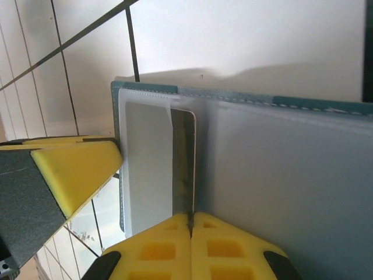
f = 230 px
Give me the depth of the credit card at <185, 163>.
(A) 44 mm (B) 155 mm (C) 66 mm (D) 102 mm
(D)
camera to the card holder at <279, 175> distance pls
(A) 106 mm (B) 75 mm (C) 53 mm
(B)
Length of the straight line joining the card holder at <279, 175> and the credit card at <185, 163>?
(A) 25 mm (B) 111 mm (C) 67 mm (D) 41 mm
(D)
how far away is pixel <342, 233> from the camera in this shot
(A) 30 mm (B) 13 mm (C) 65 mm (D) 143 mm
(C)
